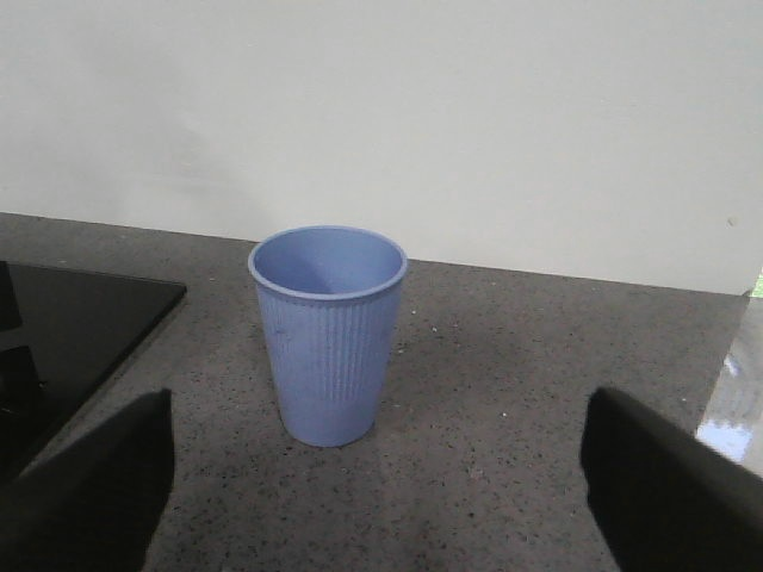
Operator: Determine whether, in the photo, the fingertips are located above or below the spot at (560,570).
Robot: above
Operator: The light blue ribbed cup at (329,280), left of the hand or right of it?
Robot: left
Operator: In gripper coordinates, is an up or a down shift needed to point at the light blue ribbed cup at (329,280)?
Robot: down
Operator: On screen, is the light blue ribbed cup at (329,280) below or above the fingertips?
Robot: above
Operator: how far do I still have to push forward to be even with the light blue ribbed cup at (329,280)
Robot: about 22.6 centimeters
